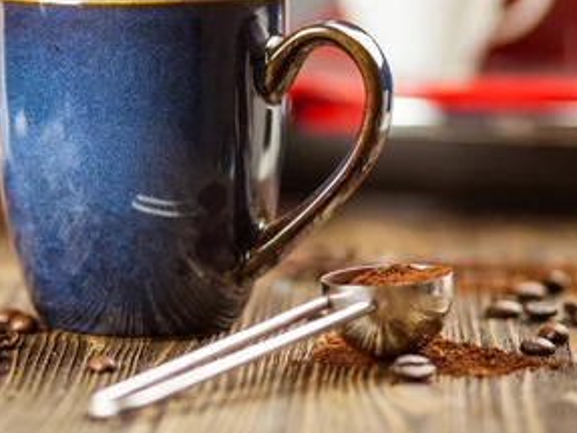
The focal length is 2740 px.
> How far away does the blue ceramic mug sit from the point where this was shot?
33.8 in.
> Checking: how far is the metal coffee scoop from my camera right now?
33.5 in.
